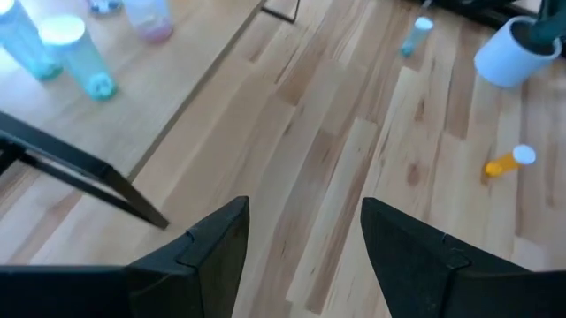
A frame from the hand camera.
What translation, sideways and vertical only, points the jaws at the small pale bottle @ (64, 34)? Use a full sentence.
Move 15.0 centimeters left and 7.0 centimeters up to align with the small pale bottle @ (64, 34).

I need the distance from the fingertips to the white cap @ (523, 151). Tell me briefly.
Looks like 41.9 centimeters.

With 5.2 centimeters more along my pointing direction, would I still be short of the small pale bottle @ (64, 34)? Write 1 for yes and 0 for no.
1

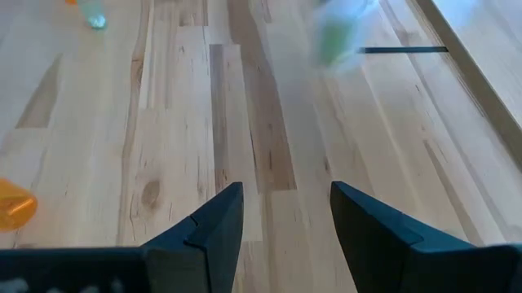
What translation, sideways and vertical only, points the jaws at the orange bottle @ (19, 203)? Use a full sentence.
Move 23.5 centimeters left and 7.6 centimeters down to align with the orange bottle @ (19, 203).

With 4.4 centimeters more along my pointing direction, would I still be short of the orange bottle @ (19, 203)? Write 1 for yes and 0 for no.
1

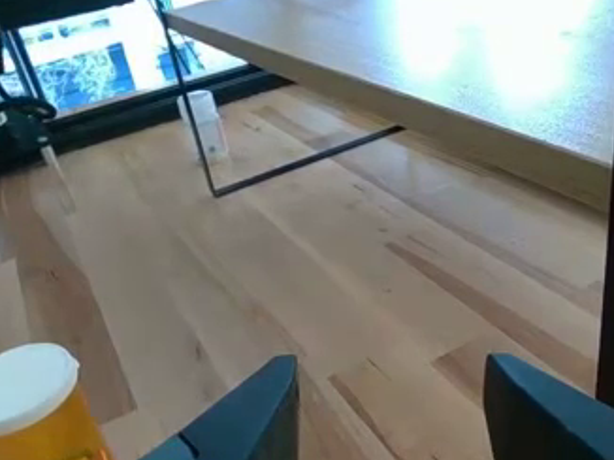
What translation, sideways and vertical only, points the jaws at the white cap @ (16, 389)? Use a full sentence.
Move 13.5 centimeters left and 6.6 centimeters down to align with the white cap @ (16, 389).

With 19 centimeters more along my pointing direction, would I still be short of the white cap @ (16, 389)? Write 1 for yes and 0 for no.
0

